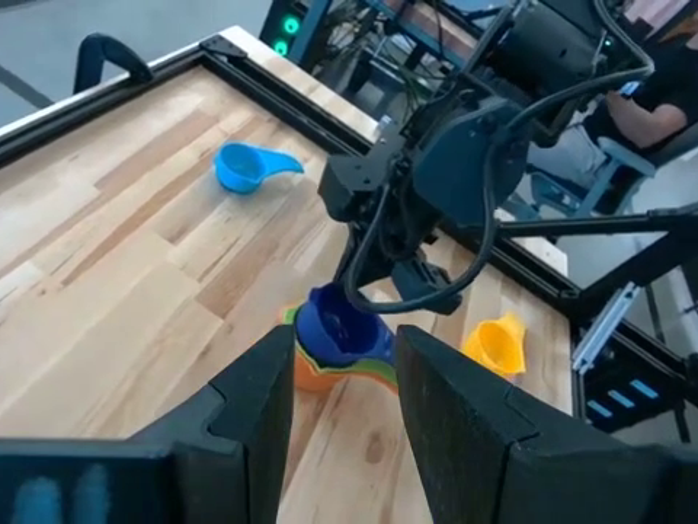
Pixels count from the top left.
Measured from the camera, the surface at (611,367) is 843 millimetres away.
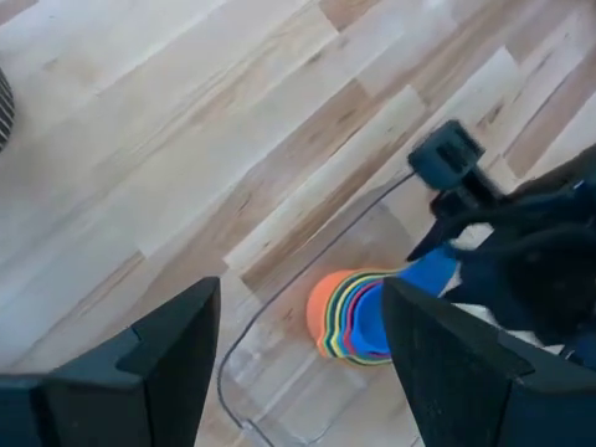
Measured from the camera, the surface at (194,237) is 356 millimetres away.
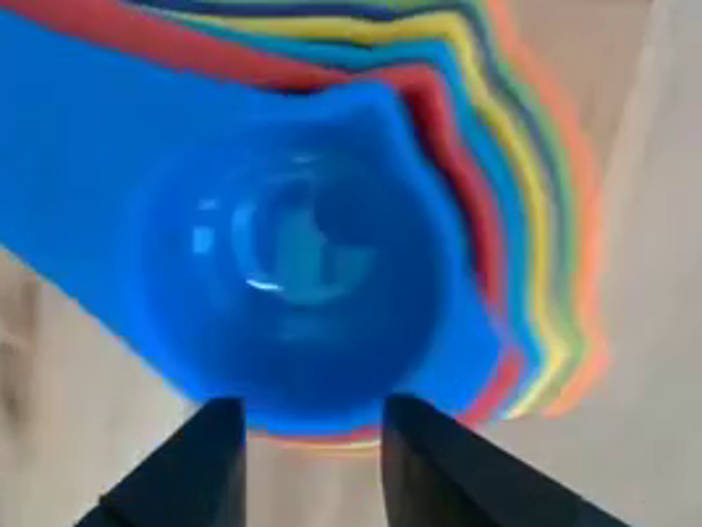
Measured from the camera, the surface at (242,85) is 127 millimetres away.
